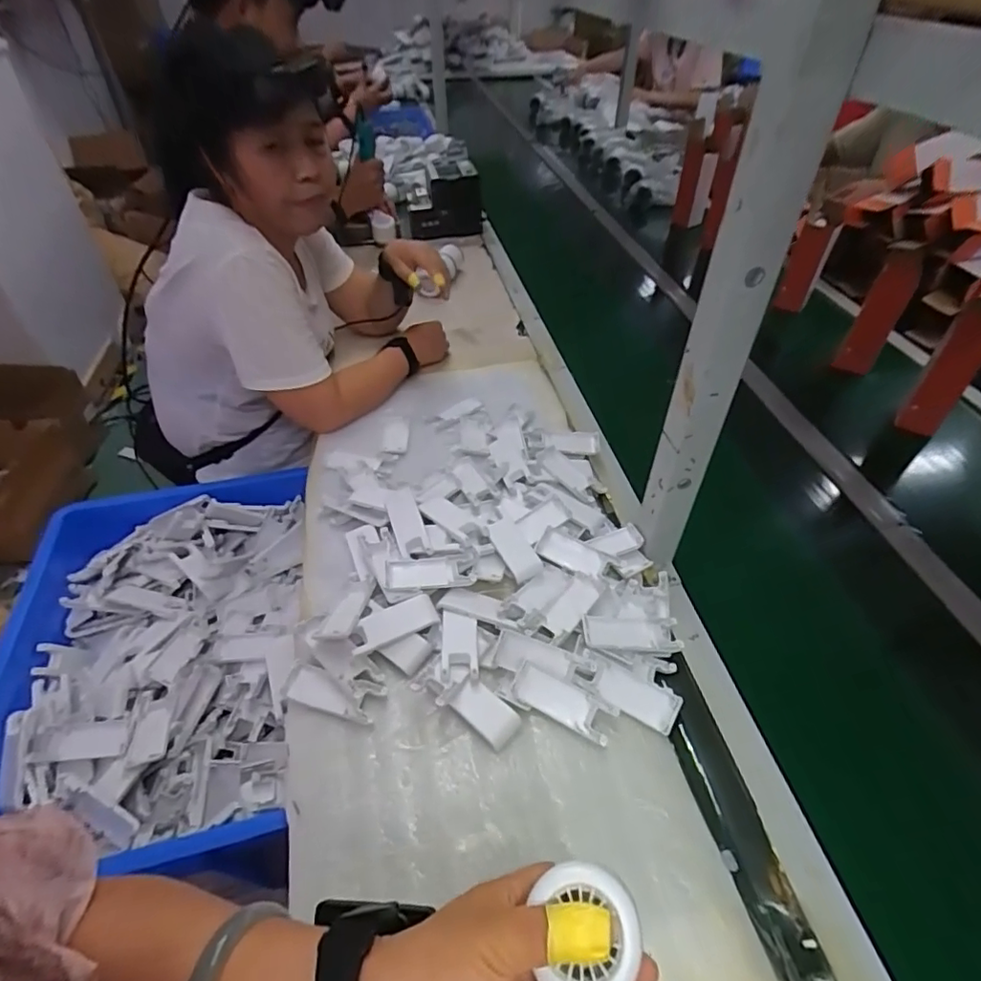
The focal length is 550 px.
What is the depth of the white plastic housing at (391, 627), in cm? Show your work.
Opposite edges: (353, 652), (437, 614)
Real span ≈ 10.0 cm
Apparent span = sqrt((437 - 353)^2 + (652 - 614)^2) = 92 px
Distance = focal length * real span / apparent span = 550 * 10.0 / 92 = 59.8 cm
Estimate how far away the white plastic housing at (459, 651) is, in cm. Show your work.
Opposite edges: (458, 614), (458, 683)
Real span ≈ 7.3 cm
Apparent span = 683 - 614 = 69 px
Distance = focal length * real span / apparent span = 550 * 7.3 / 69 = 58.2 cm
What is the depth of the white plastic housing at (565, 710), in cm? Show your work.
Opposite edges: (511, 687), (607, 738)
Real span ≈ 11.0 cm
Apparent span = sqrt((607 - 511)^2 + (738 - 687)^2) = 109 px
Distance = focal length * real span / apparent span = 550 * 11.0 / 109 = 55.5 cm
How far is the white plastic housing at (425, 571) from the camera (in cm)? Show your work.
Opposite edges: (385, 578), (473, 569)
Real span ≈ 10.3 cm
Apparent span = sqrt((473 - 385)^2 + (578 - 569)^2) = 88 px
Distance = focal length * real span / apparent span = 550 * 10.3 / 88 = 64.4 cm
